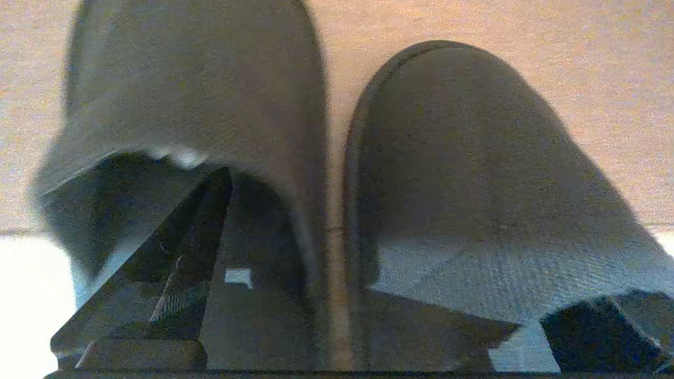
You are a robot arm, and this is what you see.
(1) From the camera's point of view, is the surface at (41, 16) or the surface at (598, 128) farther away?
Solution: For the surface at (598, 128) versus the surface at (41, 16), the deeper object is the surface at (598, 128).
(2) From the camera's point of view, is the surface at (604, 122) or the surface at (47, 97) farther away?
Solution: For the surface at (47, 97) versus the surface at (604, 122), the deeper object is the surface at (604, 122).
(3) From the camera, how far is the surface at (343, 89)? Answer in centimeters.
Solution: The surface at (343, 89) is at a depth of 16.8 cm.
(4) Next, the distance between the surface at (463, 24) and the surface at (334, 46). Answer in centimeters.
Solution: Between the surface at (463, 24) and the surface at (334, 46), the distance is 7.0 cm.
